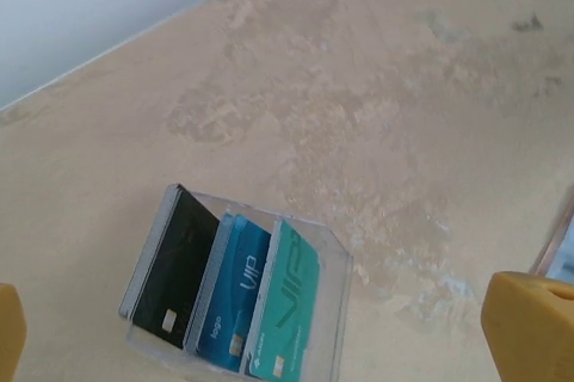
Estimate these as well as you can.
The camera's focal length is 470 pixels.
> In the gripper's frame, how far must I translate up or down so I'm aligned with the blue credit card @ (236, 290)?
The up/down offset of the blue credit card @ (236, 290) from the tool axis, in the tool frame, is 14 centimeters down.
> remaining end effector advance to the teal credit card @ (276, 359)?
Roughly 11 centimeters ahead of the tips.
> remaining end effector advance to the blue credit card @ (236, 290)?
Roughly 14 centimeters ahead of the tips.
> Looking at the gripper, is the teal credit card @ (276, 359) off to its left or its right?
Right, I think.
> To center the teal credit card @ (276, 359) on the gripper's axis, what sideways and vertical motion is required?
Move the gripper 2 centimeters to the right and 17 centimeters down.
